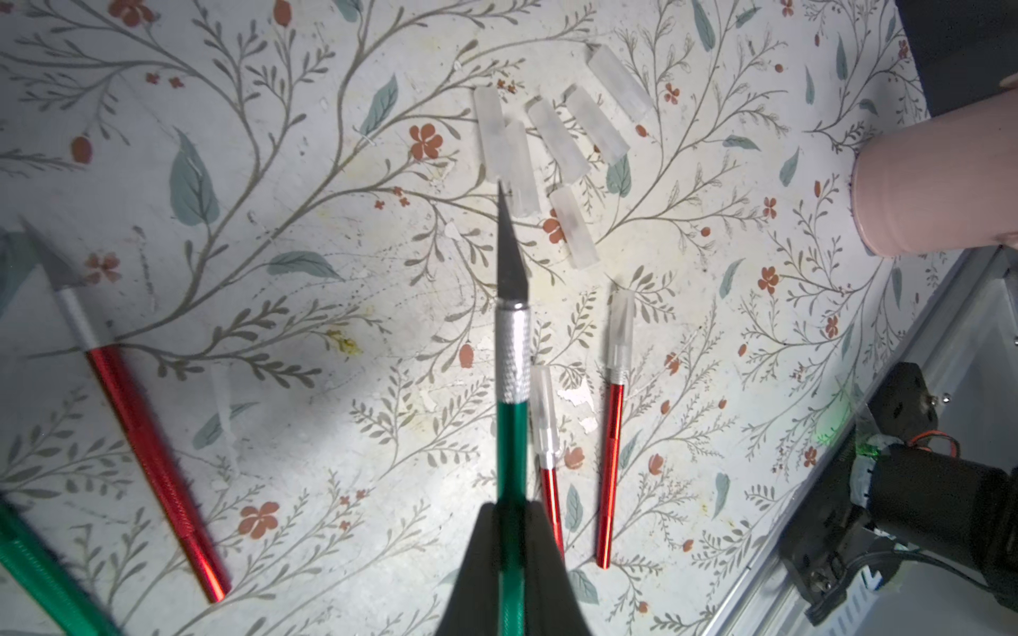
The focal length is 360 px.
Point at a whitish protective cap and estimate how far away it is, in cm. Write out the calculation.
Pixel: (563, 202)
Endpoints: (559, 187), (588, 265)
Span in the image = √((588 − 559)² + (265 − 187)²) = 83 px
True span ≈ 4.0 cm
Distance from the camera = focal length × true span / span in the image = 360 × 4.0 / 83 = 17.3 cm
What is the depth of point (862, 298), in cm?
28.4
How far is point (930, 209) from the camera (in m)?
0.244
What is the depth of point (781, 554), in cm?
24.9
